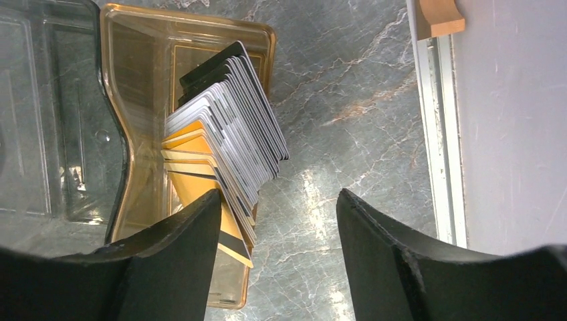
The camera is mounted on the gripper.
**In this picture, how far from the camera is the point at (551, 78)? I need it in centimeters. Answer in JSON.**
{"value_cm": 15.6}

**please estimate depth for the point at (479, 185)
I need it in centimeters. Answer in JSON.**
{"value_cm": 24.6}

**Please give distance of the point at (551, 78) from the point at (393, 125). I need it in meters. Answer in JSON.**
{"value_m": 0.086}

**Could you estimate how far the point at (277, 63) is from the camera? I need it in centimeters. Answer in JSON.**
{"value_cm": 19.6}

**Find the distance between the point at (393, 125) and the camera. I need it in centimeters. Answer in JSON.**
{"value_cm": 20.7}

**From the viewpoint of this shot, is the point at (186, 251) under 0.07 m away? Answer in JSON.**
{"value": false}

